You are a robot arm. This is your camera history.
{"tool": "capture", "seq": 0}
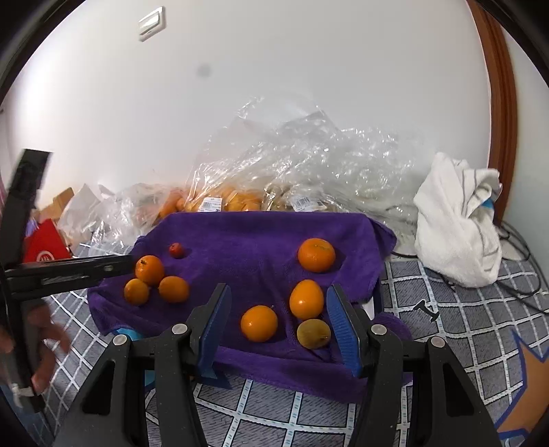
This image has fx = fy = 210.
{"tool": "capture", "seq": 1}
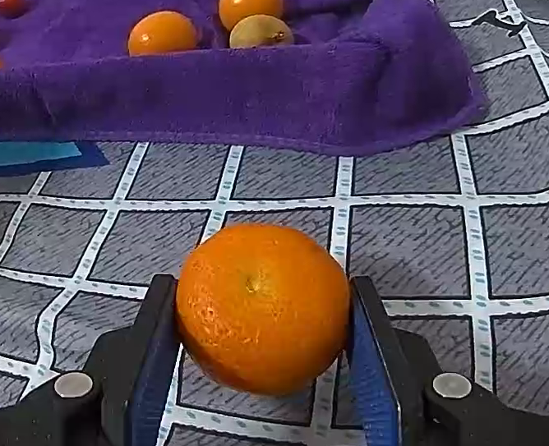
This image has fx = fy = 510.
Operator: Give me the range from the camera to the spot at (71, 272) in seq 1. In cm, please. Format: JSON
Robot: {"result_cm": 16.7}
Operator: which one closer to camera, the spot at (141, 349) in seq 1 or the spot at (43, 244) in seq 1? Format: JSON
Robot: {"result": "spot at (141, 349) in seq 1"}
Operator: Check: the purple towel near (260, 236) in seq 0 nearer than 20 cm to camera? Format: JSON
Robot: {"result": false}
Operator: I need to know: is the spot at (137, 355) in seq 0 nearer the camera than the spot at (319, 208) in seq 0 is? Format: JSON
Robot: {"result": true}
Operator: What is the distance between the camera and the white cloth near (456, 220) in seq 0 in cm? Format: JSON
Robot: {"result_cm": 17.1}
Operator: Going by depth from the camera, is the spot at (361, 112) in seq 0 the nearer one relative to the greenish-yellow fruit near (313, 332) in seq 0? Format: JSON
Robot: {"result": false}
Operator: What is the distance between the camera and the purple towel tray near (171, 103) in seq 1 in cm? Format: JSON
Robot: {"result_cm": 19.2}
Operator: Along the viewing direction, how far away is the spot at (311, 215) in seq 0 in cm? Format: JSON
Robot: {"result_cm": 28.3}
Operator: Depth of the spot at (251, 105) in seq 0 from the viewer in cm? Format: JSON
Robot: {"result_cm": 36.4}
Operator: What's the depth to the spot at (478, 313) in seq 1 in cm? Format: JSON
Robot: {"result_cm": 13.4}
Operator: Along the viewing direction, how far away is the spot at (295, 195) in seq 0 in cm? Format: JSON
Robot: {"result_cm": 33.1}
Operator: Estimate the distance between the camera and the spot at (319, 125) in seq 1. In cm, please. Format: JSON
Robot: {"result_cm": 18.1}
